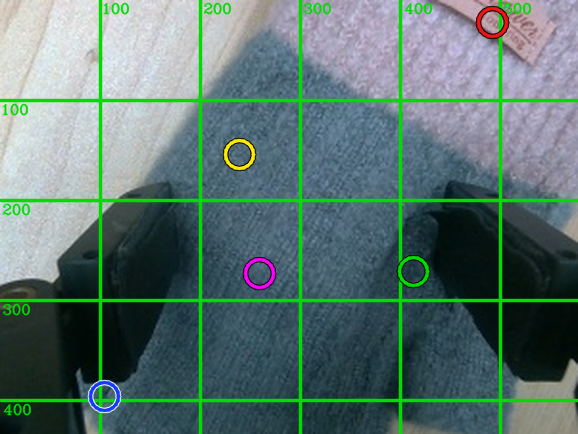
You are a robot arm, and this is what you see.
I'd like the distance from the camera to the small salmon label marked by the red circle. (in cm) 11.2 cm.
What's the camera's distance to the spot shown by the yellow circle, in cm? 10.5 cm.
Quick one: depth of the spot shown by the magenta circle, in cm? 10.2 cm.
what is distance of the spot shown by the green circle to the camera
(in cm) 10.7 cm.
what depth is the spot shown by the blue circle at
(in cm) 9.7 cm.
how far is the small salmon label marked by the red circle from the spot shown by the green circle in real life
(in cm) 7.0 cm.
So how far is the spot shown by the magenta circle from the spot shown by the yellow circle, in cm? 3.0 cm.
